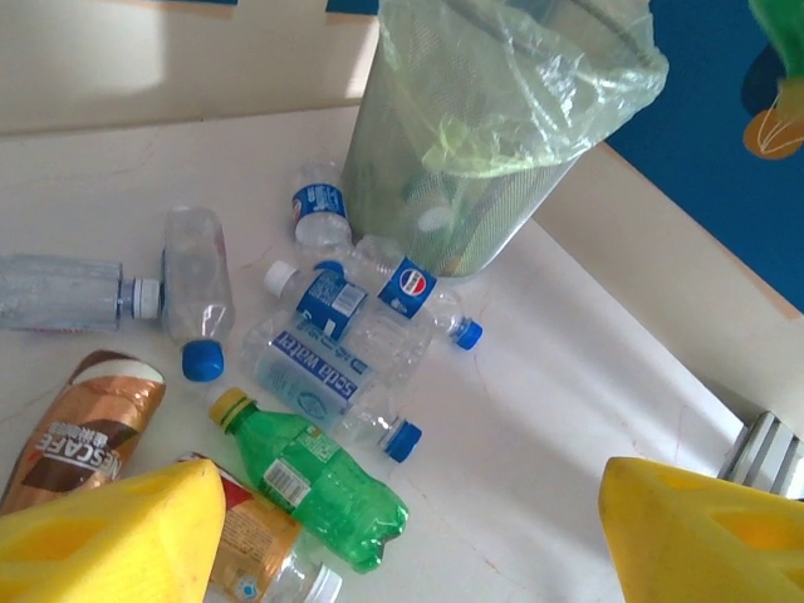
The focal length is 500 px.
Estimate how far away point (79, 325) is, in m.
0.368
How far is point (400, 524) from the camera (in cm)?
34.2
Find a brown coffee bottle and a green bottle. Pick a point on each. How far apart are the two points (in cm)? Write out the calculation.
Brown coffee bottle: pixel (82, 421), depth ≈ 30.0 cm
Green bottle: pixel (313, 485), depth ≈ 32.9 cm
Gap in the image plane ≈ 14.5 cm
Depth gap = 32.9 - 30.0 = 2.9 cm
Total distance = sqrt(gap in the image plane^2 + depth gap^2) = sqrt(14.5^2 + 2.9^2) = 14.8 cm
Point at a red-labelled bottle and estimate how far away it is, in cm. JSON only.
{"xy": [251, 547], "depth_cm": 29.3}
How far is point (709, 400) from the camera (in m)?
0.641
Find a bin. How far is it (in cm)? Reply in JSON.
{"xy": [484, 150], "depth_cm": 42.1}
